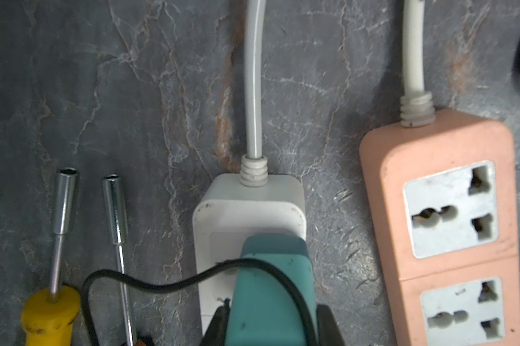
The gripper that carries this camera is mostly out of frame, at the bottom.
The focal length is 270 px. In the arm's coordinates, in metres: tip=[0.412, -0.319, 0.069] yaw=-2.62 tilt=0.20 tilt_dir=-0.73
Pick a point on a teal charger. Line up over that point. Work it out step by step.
Teal charger: pixel (264, 336)
Going straight down, the gripper lands at: (278, 241)
Offset right in the image ≈ -0.001 m
Offset up in the image ≈ 0.012 m (as if seen from straight overhead; perspective puts the point's pixel below the landing spot)
Image right, in the arm's axes = (cos(yaw), sin(yaw)) = (cos(-2.62), sin(-2.62)) = (-0.867, -0.498)
Image up, in the arm's axes = (-sin(yaw), cos(yaw)) = (0.498, -0.867)
Move = offset right × image right + offset up × image up = -0.001 × (-0.867, -0.498) + 0.012 × (0.498, -0.867) = (0.007, -0.010) m
Target = tip + move = (0.412, -0.319) + (0.007, -0.010) = (0.419, -0.329) m
Length of the move = √(0.007² + (-0.010)²) = 0.012 m
Lined up to begin with (within 0.02 m)? 0.012 < 0.02, so yes
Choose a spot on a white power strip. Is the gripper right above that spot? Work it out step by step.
White power strip: pixel (237, 210)
Going straight down, the gripper lands at: (278, 241)
Offset right in the image ≈ -0.017 m
Offset up in the image ≈ 0.027 m
Image right, in the arm's axes = (cos(yaw), sin(yaw)) = (cos(-2.62), sin(-2.62)) = (-0.867, -0.498)
Image up, in the arm's axes = (-sin(yaw), cos(yaw)) = (0.498, -0.867)
Move = offset right × image right + offset up × image up = -0.017 × (-0.867, -0.498) + 0.027 × (0.498, -0.867) = (0.028, -0.015) m
Target = tip + move = (0.412, -0.319) + (0.028, -0.015) = (0.440, -0.334) m
Length of the move = √(0.028² + (-0.015)²) = 0.032 m
Lined up (within 0.02 m)? 0.032 ≥ 0.02, so no
